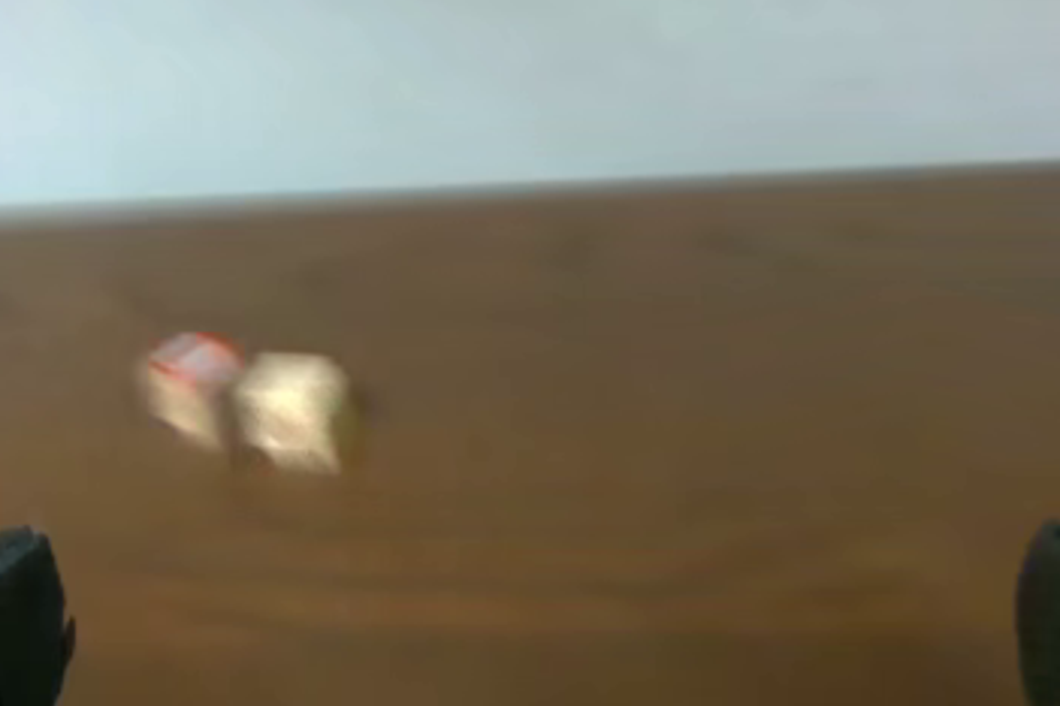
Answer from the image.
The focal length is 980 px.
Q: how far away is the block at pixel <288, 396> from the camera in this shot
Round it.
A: around 16 inches
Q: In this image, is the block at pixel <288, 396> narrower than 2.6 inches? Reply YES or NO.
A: YES
